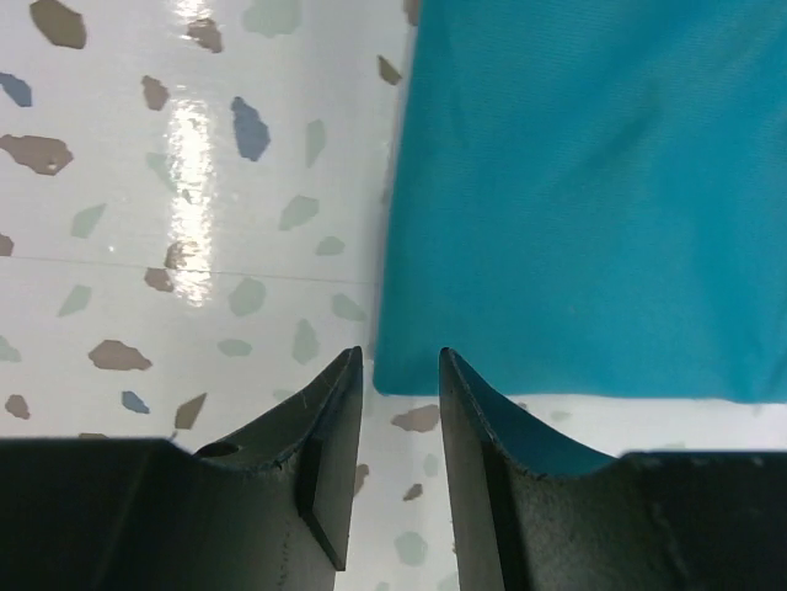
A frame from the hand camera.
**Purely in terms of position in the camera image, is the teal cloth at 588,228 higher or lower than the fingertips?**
higher

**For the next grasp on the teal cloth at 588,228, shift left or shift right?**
right

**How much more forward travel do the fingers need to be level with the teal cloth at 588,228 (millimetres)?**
52

